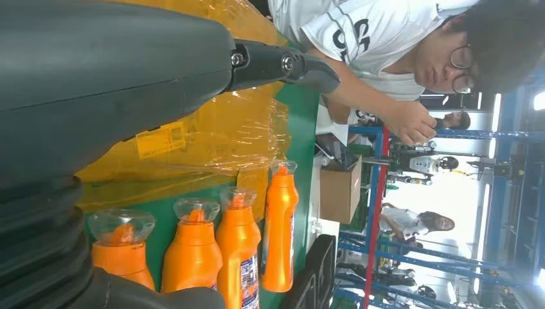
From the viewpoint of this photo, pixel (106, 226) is 0.261m away.
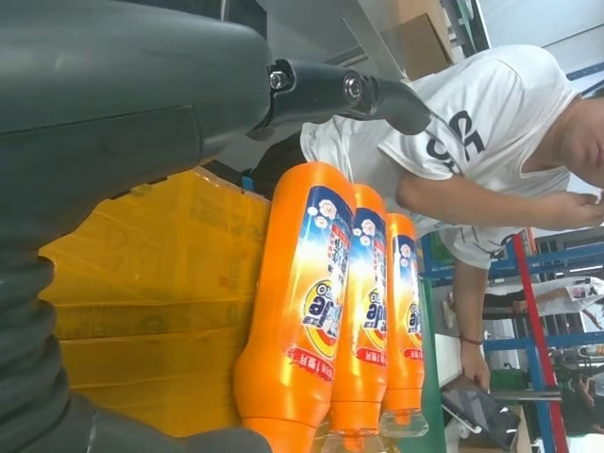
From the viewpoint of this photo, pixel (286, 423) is 0.300m away.
